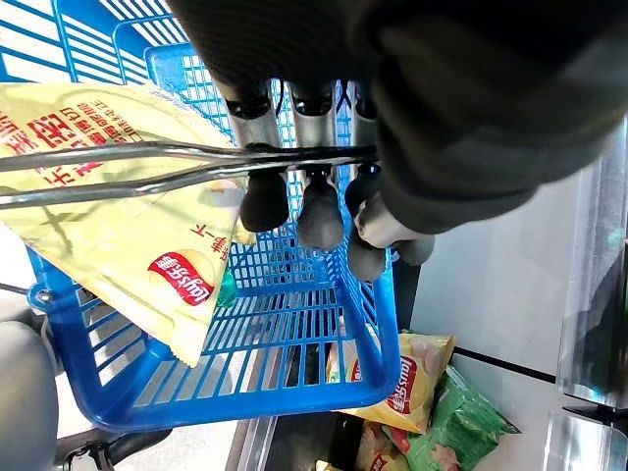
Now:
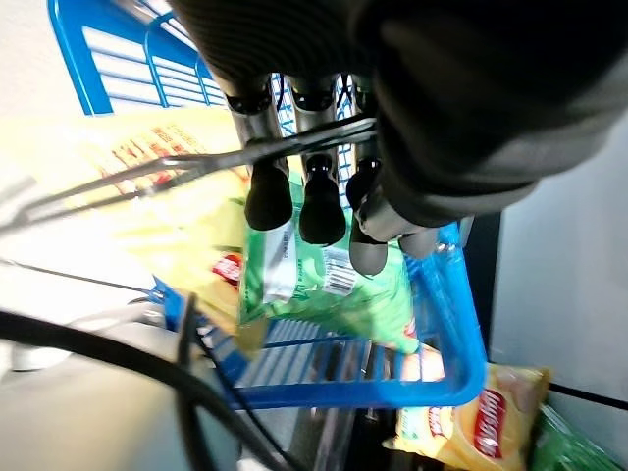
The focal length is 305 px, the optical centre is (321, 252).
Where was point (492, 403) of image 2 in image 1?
[405, 368]
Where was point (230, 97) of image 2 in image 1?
on the gripper
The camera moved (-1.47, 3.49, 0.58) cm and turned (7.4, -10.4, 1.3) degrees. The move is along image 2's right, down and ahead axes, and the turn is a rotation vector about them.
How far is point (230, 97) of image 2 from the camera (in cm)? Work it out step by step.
In image 1: it moves with the camera, so can't triangulate
Estimated depth ≈ 10.4 cm
